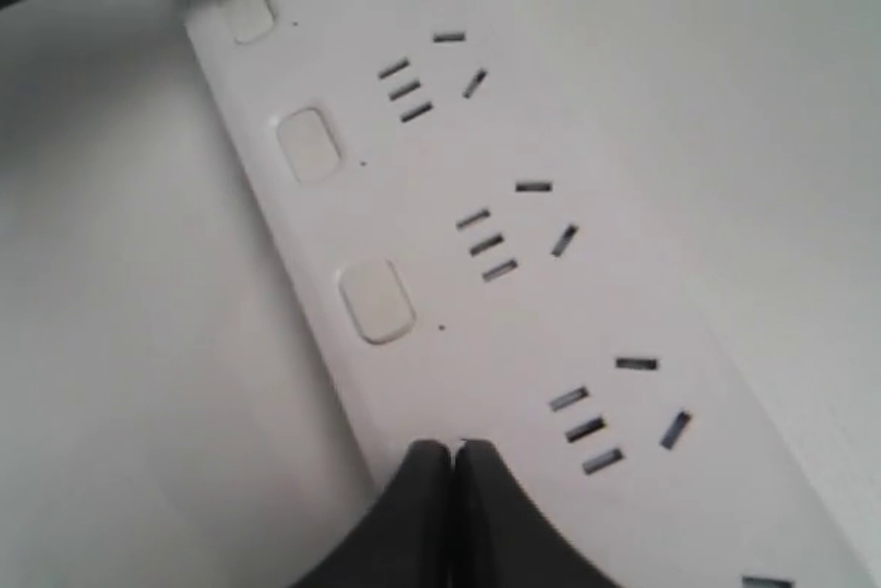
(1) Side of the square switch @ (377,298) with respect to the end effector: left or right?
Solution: left
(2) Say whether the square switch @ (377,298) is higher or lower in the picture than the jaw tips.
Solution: higher
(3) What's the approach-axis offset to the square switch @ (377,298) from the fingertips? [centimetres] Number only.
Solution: 4.5
